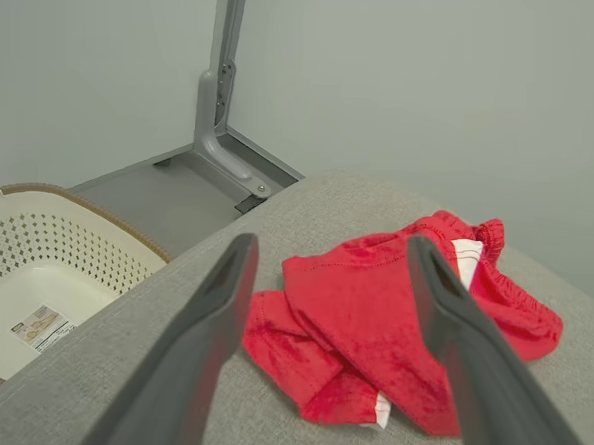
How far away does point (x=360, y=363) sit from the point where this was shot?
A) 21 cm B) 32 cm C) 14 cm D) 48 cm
A
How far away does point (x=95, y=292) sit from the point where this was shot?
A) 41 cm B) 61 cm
B
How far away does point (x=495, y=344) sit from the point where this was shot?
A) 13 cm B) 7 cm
B
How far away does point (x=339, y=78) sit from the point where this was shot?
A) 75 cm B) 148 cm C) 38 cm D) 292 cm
A
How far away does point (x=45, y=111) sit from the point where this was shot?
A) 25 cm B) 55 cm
B
